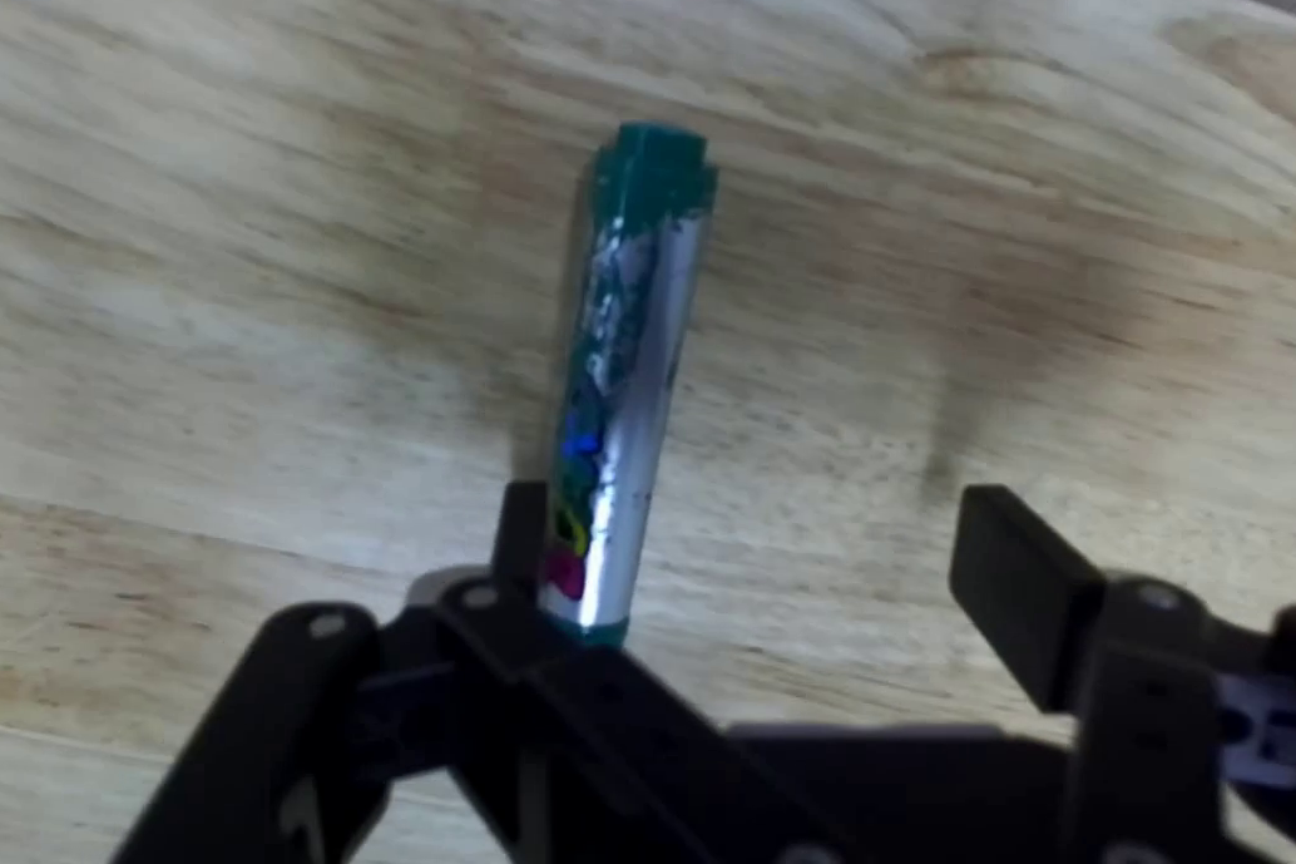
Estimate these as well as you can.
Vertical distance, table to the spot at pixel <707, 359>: 0.00 metres
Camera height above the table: 0.16 metres
